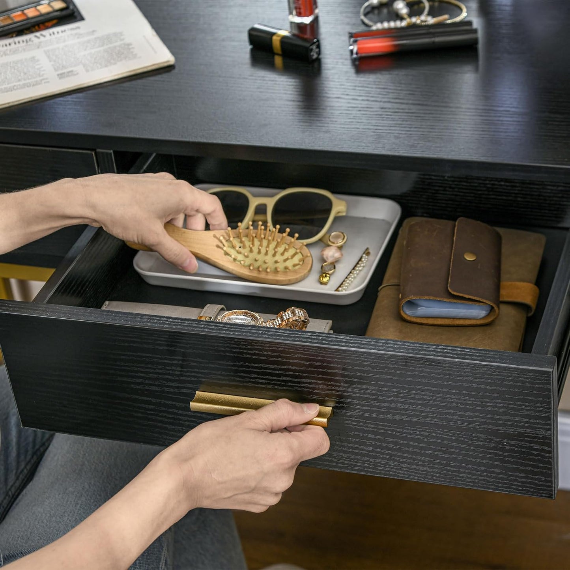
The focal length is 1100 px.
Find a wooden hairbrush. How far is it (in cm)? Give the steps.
Pixel: (247, 252)
Edges: (126, 242), (311, 262)
Span in pixels = sqrt((311 - 126)^2 + (262 - 242)^2) = 186 px
Actual span ≈ 16.7 cm
Depth = focal length * actual span / span in pixels = 1100 * 16.7 / 186 = 98.8 cm
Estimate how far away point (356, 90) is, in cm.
102.7
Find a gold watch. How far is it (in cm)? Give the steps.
Pixel: (279, 321)
Edges: (217, 318), (308, 320)
Span in pixels = sqrt((308 - 217)^2 + (320 - 318)^2) = 91 px
Actual span ≈ 7.8 cm
Depth = focal length * actual span / span in pixels = 1100 * 7.8 / 91 = 94.3 cm
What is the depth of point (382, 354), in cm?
81.0
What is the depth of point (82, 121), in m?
1.018
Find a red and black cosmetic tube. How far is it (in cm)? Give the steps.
Pixel: (412, 42)
Edges: (349, 49), (477, 36)
Span in pixels = sqrt((477 - 349)^2 + (49 - 36)^2) = 129 px
Actual span ≈ 12.5 cm
Depth = focal length * actual span / span in pixels = 1100 * 12.5 / 129 = 106.6 cm
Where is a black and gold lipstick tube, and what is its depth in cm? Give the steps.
Pixel: (284, 43)
Edges: (247, 33), (320, 52)
Span in pixels = sqrt((320 - 247)^2 + (52 - 33)^2) = 75 px
Actual span ≈ 7.4 cm
Depth = focal length * actual span / span in pixels = 1100 * 7.4 / 75 = 108.5 cm
